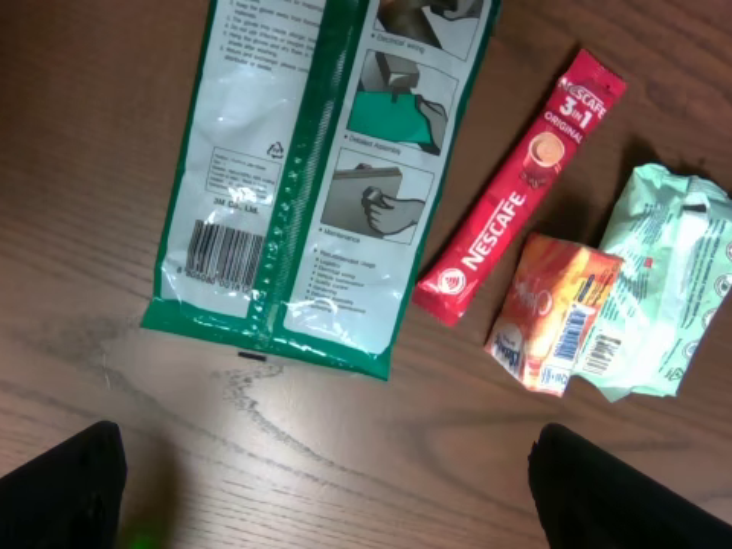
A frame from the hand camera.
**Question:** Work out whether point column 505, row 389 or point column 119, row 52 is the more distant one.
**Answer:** point column 505, row 389

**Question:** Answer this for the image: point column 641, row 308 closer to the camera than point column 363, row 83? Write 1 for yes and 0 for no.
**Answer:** 0

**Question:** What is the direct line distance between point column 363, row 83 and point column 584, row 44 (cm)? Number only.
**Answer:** 12.2

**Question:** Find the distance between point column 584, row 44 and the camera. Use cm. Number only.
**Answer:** 26.7

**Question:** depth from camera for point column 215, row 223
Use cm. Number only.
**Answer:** 24.7

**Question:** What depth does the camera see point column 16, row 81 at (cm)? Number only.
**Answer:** 23.1

